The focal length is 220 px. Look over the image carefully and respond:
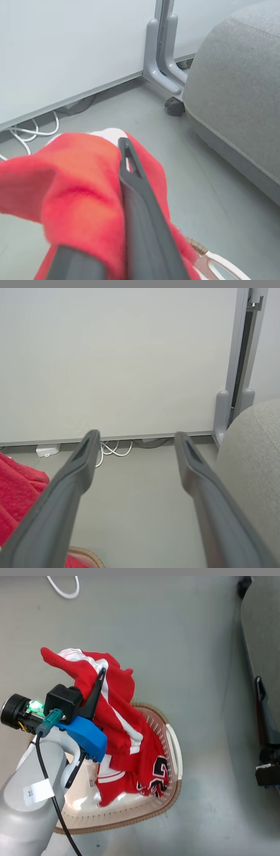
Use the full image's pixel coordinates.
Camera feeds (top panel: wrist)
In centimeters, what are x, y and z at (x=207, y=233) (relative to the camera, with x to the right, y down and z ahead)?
(14.1, 19.5, 47.8)

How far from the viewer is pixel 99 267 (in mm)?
53

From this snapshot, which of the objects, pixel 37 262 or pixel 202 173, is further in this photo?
pixel 202 173

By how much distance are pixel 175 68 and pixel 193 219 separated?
504 millimetres

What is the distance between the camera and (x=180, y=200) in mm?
522

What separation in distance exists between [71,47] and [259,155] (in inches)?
18.89

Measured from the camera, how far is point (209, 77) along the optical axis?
45.7 cm

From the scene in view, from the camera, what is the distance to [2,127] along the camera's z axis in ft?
1.78

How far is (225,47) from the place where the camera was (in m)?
0.41

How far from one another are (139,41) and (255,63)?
37.9cm

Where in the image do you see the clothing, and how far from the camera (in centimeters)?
[76, 191], 6.7 centimeters

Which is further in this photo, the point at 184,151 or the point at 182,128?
the point at 182,128

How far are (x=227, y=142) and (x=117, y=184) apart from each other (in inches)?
17.82

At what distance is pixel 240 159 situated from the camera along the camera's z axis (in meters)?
0.48

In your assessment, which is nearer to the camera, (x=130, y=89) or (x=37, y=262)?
(x=37, y=262)

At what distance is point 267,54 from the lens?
35.7 centimetres

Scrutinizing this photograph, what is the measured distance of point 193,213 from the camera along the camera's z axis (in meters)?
0.51

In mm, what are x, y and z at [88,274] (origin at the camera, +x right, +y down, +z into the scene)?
(-12, 31, 50)
